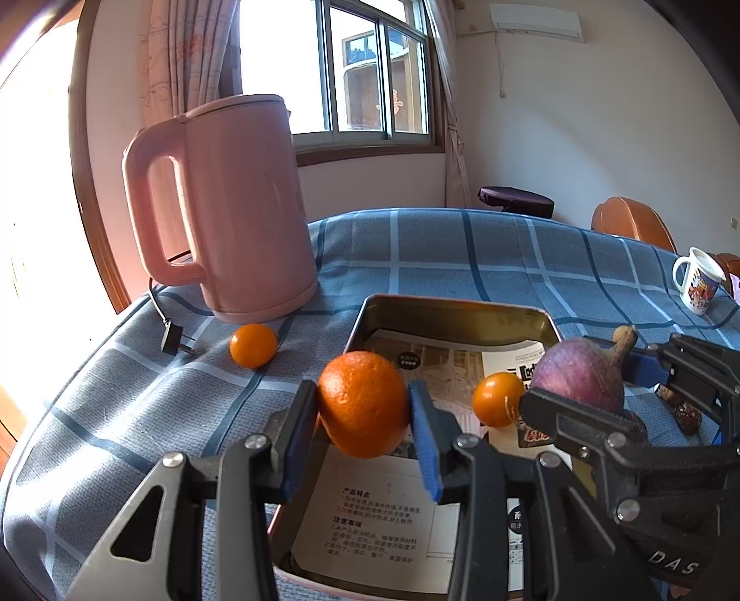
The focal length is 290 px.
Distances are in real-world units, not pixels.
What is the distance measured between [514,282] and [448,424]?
0.291 meters

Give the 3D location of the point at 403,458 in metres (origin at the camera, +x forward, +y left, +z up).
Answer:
(0.152, -0.025, -0.085)

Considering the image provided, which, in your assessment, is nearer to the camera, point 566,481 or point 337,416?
point 566,481

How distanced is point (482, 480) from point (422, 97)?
7.994 feet

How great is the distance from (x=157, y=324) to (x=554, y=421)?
1.145ft

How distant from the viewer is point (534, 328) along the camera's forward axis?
7.86 inches

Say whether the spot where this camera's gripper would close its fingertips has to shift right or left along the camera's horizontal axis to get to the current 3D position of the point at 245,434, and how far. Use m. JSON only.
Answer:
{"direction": "left", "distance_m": 0.076}

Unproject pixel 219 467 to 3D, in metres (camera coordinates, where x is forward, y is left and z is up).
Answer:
(0.064, 0.040, -0.043)

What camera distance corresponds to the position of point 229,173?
0.684 ft

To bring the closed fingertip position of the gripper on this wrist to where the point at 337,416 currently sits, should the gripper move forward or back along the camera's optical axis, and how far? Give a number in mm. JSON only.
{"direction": "back", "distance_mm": 27}

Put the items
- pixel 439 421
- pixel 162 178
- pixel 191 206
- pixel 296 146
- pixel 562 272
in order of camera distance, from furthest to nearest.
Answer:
pixel 296 146 > pixel 162 178 > pixel 562 272 > pixel 191 206 > pixel 439 421

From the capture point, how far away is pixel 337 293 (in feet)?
1.052

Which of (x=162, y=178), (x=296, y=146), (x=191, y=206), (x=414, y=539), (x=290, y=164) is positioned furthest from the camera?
(x=296, y=146)

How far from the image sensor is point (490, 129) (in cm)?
187.4

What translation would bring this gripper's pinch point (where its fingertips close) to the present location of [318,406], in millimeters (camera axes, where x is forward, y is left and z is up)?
(-19, 17, -2)

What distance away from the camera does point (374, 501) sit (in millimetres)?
131

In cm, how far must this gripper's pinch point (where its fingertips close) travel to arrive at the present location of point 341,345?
11.5

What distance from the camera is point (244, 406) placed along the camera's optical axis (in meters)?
0.185

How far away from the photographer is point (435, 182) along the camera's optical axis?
202.8 centimetres

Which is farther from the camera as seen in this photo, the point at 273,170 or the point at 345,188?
the point at 345,188

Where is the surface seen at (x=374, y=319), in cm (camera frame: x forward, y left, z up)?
(23.4, -1.1, -0.2)

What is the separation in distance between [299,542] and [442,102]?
2.537m

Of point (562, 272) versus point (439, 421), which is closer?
point (439, 421)

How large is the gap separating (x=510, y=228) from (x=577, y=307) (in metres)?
0.152

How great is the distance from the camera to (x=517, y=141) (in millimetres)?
1795

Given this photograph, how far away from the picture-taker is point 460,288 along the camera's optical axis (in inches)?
12.47

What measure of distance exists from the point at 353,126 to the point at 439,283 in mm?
1466
